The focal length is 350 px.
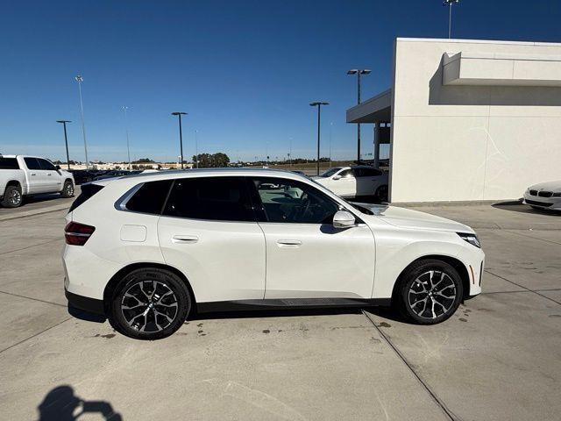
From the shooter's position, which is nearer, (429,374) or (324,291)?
(429,374)

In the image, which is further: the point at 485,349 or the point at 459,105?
the point at 459,105

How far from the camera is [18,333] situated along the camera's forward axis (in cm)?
353

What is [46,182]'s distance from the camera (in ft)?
50.9

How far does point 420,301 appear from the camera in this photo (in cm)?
362

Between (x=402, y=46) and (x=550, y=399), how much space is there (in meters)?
12.3

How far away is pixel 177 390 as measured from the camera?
2650 millimetres

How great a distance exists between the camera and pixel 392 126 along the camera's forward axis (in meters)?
12.7

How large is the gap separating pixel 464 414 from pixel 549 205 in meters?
11.1

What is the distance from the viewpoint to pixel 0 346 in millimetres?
3305

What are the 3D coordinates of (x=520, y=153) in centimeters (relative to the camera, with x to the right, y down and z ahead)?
(902, -216, 1300)

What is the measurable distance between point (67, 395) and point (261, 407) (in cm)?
148

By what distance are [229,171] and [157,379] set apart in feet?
6.68

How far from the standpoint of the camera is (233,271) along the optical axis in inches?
131

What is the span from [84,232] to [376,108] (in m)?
15.6

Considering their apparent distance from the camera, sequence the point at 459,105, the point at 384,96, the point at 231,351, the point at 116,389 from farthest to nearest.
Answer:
the point at 384,96, the point at 459,105, the point at 231,351, the point at 116,389

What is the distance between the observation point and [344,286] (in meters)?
3.49

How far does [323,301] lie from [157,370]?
1642 mm

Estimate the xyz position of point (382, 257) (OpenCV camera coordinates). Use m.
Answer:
(1.03, 0.47, 3.47)

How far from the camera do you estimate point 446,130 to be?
12.7 meters

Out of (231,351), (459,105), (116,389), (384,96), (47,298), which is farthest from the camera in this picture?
(384,96)

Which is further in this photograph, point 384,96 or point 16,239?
point 384,96

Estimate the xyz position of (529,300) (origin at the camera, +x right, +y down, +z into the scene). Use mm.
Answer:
(3102, 1118, 4297)
